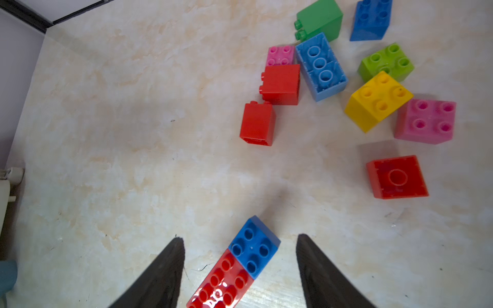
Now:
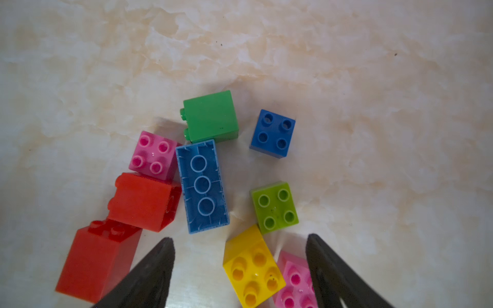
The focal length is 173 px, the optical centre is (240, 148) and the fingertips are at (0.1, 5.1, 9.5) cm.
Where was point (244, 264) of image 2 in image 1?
[370, 87]
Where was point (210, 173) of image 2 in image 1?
[324, 54]
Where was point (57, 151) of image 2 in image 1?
[215, 84]
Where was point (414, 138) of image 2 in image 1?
out of view
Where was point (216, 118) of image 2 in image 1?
[323, 13]
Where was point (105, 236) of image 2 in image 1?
[262, 103]
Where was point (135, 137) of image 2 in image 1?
[261, 62]
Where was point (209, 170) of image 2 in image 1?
[323, 52]
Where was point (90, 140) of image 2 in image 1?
[233, 73]
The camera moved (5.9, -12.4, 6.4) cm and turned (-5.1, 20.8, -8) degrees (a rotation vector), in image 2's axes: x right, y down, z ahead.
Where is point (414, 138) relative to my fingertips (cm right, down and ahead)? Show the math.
Match in image 1: out of view, so can't triangulate
Depth ≈ 17.3 cm
Right of the camera = (x − centre x) × depth ÷ focal length = (414 − 240) × 17.3 ÷ 173 = 17.4 cm
Down from the camera = (y − centre y) × depth ÷ focal length = (138 − 148) × 17.3 ÷ 173 = -1.0 cm
Offset = (right, down, depth) − fingertips = (17.4, -1.0, 17.3) − (0.1, 5.1, 9.5) = (17.3, -6.1, 7.8) cm
Would the fingertips close on that exact spot? no
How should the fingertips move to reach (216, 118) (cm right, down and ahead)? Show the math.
Match in image 1: (323, 13)
Lens distortion: small, but non-square pixels can throw off triangulation
Depth ≈ 13.6 cm
Right of the camera ≈ -1.8 cm
Down from the camera ≈ -2.2 cm
Offset = (right, down, depth) − fingertips = (-1.8, -2.2, 13.6) − (0.1, 5.1, 9.5) = (-1.9, -7.3, 4.1) cm
Would the fingertips close on that exact spot? no
